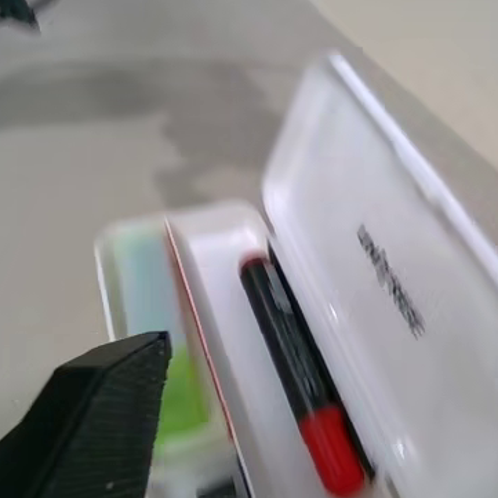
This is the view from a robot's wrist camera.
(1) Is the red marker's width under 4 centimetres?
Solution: Yes.
